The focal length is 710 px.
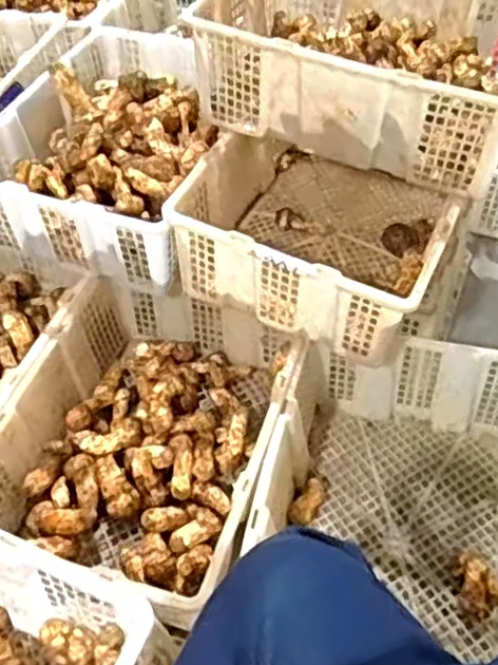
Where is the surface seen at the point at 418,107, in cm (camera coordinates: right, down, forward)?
(21.4, -28.5, 88.3)

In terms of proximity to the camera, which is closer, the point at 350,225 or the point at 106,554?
the point at 106,554

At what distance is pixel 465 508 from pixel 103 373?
23.15 inches

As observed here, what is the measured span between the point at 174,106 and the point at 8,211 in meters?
0.313

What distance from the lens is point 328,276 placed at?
33.66 inches

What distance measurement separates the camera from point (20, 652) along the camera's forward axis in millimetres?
732

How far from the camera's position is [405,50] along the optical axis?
3.298 ft

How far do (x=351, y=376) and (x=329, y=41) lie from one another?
1.657ft

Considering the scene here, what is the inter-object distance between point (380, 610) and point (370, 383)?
0.597 meters

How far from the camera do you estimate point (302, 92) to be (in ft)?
3.072

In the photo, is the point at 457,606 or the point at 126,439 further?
the point at 126,439

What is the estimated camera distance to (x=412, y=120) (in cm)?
90.2

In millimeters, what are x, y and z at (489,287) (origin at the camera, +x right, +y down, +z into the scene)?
(430, -81, 1259)

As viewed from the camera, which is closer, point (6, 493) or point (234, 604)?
point (234, 604)

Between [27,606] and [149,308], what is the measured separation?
54.1 cm

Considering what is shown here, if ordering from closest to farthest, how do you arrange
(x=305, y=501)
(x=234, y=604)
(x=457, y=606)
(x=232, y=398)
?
(x=234, y=604), (x=457, y=606), (x=305, y=501), (x=232, y=398)

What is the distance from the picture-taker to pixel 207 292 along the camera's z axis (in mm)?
1006

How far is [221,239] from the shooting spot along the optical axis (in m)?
0.903

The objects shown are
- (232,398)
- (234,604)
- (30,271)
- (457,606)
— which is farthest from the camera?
(30,271)

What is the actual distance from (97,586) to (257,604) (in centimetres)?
21.4

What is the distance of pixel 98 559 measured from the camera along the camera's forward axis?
97.5 centimetres

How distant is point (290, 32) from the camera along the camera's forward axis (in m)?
1.150

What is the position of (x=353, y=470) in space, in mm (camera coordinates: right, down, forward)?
(155, 203, 1045)
